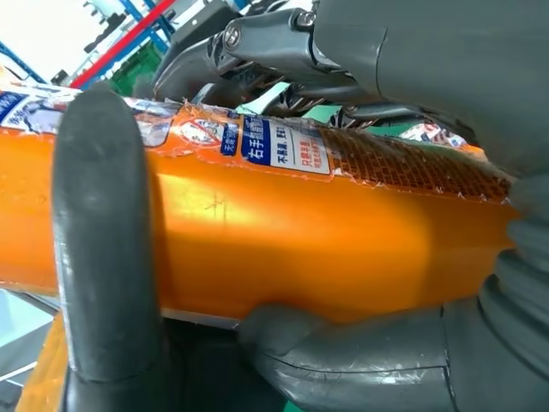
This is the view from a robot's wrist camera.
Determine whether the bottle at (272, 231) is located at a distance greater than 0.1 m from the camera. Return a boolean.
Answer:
False
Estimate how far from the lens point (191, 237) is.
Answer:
About 0.083 m
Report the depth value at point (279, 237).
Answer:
About 0.085 m
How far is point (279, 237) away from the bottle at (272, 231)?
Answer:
About 0.002 m
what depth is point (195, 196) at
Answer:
About 0.083 m
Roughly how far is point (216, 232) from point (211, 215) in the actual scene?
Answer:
About 0.004 m
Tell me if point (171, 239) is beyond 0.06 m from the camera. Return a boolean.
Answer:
True
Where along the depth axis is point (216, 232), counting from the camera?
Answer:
About 0.083 m
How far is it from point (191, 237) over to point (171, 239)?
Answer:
About 0.005 m
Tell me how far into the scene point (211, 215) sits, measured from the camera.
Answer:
About 0.083 m
